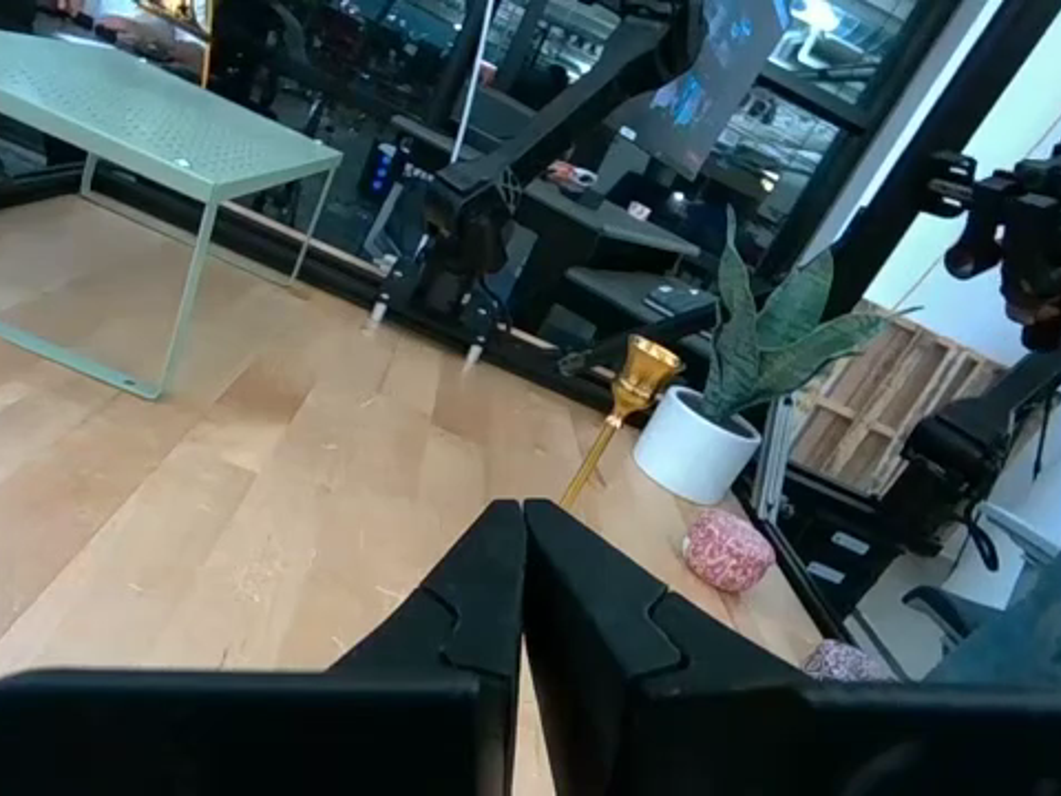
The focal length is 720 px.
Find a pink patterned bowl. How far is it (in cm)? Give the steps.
Location: (726, 551)
Edge pixels: (693, 527), (762, 579)
Size in pixels = sqrt((762 - 693)^2 + (579 - 527)^2) = 86 px
True size ≈ 6.0 cm
Distance = focal length * true size / size in pixels = 720 * 6.0 / 86 = 50.2 cm
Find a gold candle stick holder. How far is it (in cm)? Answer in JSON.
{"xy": [653, 363], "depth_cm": 45.0}
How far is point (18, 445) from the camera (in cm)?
34.1
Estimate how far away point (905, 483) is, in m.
0.775
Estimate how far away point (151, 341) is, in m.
0.486
